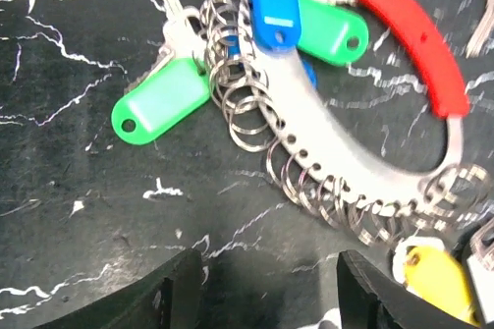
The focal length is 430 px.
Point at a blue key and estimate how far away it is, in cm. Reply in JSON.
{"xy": [269, 26], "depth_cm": 18.2}
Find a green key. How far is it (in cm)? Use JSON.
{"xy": [174, 90], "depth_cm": 18.1}
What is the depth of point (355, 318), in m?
0.105
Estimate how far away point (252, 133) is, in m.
0.190
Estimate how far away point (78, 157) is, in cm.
17.9
